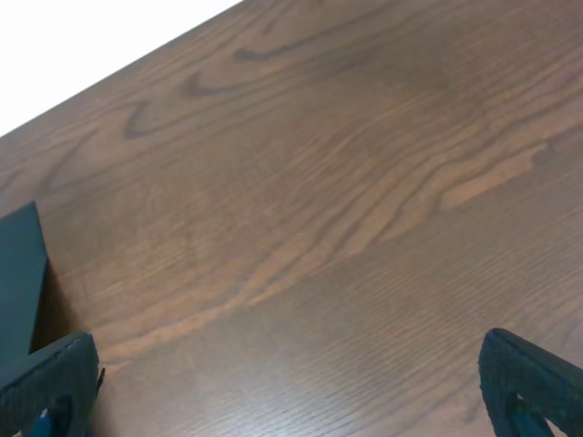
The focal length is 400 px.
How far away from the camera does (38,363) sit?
3.06 inches

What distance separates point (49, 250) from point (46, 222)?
3.6cm

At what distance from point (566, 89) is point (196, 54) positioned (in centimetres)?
41.5

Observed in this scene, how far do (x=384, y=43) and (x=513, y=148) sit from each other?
0.594 feet

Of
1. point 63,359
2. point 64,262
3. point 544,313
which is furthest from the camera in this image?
point 64,262

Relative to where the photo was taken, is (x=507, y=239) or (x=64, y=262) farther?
(x=64, y=262)

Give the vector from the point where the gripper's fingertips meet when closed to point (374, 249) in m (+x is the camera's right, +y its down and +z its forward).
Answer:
(0.086, -0.003, 0.306)

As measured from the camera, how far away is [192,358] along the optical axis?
0.411 metres

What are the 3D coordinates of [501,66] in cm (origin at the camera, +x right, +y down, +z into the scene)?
(22.1, -16.1, 41.6)

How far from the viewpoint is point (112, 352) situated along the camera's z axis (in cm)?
42.9

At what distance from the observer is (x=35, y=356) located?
8.0 centimetres

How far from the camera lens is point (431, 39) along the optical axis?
17.20 inches

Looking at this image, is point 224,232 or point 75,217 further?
point 75,217

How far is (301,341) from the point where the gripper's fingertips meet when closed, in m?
0.313

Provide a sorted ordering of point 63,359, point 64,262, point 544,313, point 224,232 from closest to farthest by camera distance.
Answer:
point 63,359 < point 544,313 < point 224,232 < point 64,262

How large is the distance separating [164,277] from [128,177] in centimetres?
13.3

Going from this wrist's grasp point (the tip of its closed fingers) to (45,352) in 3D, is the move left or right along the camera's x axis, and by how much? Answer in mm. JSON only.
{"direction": "left", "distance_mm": 50}

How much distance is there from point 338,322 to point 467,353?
12.0 cm

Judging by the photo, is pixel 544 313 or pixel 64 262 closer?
pixel 544 313

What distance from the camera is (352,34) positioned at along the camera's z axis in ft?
1.496

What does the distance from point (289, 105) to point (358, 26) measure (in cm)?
12.3

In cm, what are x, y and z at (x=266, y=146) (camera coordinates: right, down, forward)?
(-2.8, -8.2, 44.6)

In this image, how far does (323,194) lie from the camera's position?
1.385ft

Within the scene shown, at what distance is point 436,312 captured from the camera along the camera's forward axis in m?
0.378

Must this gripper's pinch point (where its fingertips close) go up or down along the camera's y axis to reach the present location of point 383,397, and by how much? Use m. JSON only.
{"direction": "down", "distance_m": 0.133}

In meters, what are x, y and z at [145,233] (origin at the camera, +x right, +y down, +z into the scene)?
(-0.169, 0.017, 0.451)

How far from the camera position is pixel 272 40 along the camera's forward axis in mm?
474
